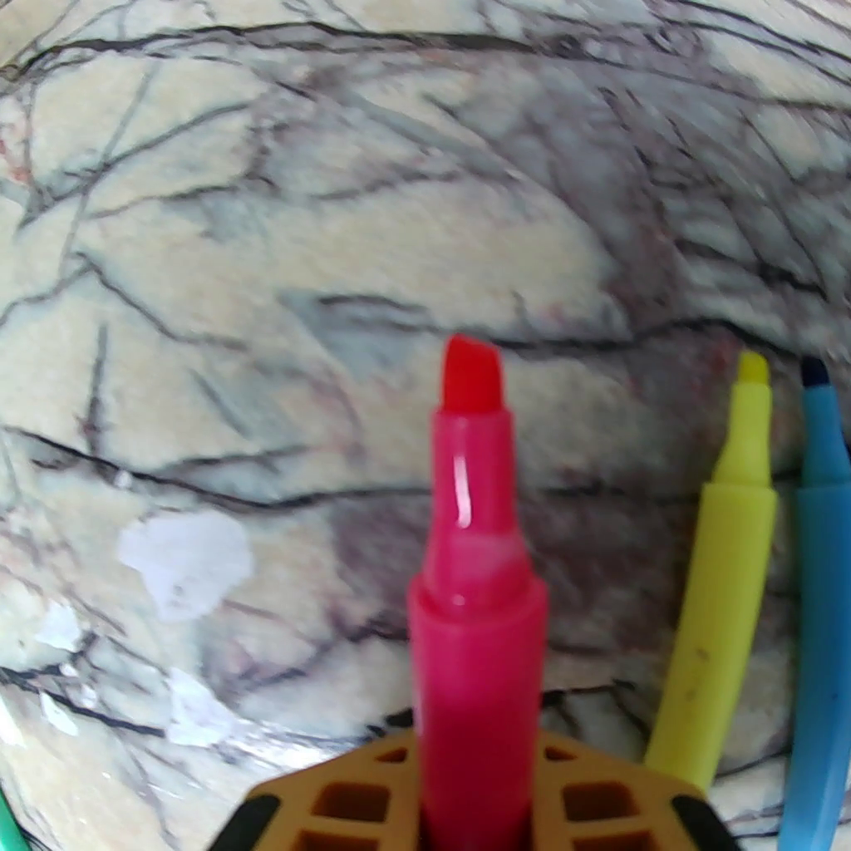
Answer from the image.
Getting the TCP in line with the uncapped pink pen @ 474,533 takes 0 cm to the left and 5 cm up.
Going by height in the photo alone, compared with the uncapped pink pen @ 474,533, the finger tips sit lower.
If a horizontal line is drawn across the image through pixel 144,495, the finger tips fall below it.
